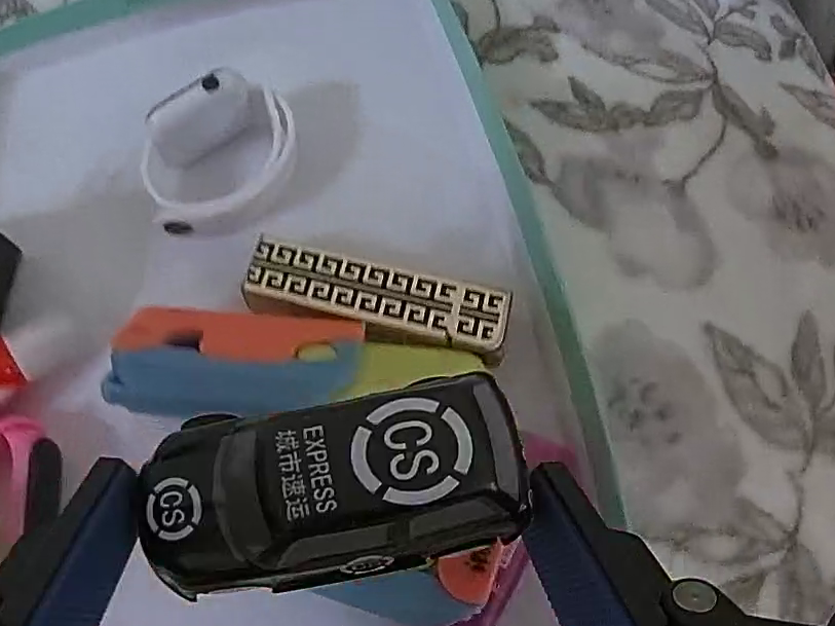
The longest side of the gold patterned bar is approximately 78 millimeters.
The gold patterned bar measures 21 millimeters across.
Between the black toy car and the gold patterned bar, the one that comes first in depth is the black toy car.
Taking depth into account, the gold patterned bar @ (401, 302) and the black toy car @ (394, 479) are 94 millimeters apart.
